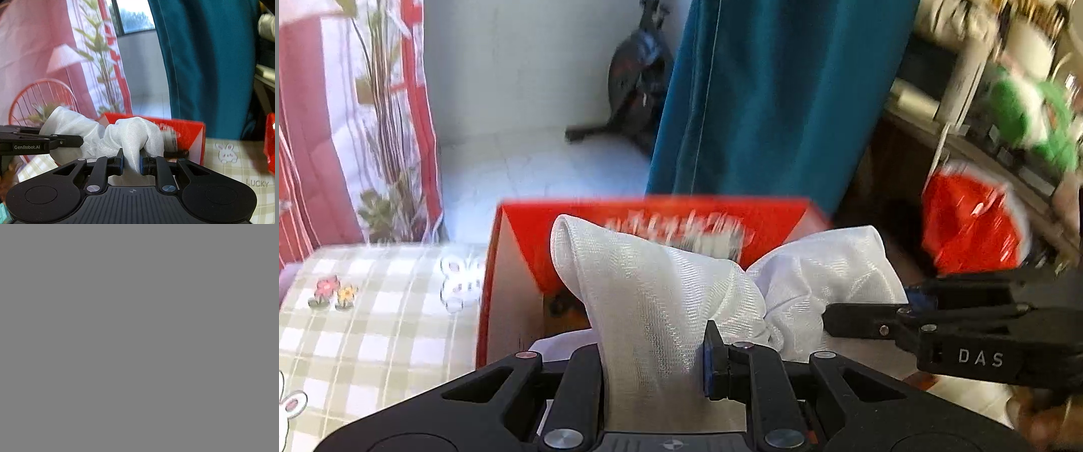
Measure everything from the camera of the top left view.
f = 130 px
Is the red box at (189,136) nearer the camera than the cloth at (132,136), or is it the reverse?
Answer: The cloth.
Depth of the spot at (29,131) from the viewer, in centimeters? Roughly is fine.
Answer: 18 cm.
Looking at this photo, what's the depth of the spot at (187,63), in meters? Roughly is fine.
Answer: 0.32 m.
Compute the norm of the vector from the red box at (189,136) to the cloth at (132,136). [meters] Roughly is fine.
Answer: 0.24 m.
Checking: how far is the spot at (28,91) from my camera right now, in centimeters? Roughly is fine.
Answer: 43 cm.
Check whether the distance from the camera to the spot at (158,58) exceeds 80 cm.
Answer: Yes.
